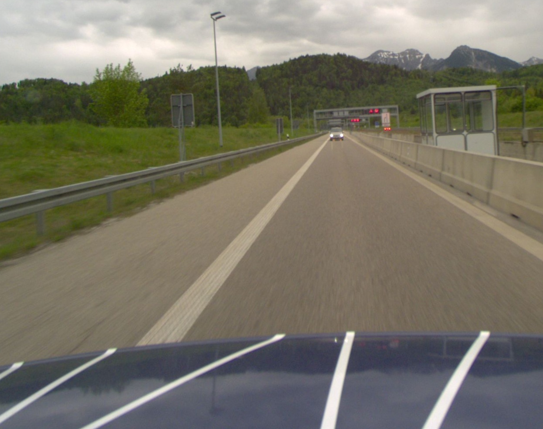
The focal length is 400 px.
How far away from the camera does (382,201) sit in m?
8.78

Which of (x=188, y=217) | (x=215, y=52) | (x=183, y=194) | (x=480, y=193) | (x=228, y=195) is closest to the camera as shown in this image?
(x=480, y=193)

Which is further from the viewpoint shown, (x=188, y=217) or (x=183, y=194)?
(x=183, y=194)

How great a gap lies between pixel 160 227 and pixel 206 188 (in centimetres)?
519

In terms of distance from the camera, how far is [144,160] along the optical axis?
18.7 m

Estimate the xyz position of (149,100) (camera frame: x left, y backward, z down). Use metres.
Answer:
(10.98, -38.75, -10.68)

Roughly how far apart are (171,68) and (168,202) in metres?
37.7

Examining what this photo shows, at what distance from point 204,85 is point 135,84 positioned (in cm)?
855

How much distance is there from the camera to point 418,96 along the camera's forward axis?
553 inches

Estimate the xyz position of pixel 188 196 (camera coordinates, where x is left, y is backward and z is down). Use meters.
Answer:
(2.13, -11.73, -0.56)

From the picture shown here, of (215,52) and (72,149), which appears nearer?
(72,149)

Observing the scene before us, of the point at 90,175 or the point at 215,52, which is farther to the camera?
the point at 215,52

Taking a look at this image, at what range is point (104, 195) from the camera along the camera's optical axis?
8.63 m

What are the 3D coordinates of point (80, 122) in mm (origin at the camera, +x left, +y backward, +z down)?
(9832, -23009, -5049)

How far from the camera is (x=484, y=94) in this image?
479 inches

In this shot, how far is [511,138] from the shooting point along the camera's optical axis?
1471 cm

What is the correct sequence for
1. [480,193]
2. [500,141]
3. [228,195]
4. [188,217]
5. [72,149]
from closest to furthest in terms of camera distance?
[480,193] < [188,217] < [228,195] < [500,141] < [72,149]

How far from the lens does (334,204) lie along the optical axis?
8885mm

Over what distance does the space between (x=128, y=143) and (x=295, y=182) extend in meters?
13.1

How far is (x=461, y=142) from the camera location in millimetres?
12660

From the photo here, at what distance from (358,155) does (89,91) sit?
86.4ft

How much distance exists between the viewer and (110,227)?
8495mm

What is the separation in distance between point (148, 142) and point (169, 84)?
21.3m
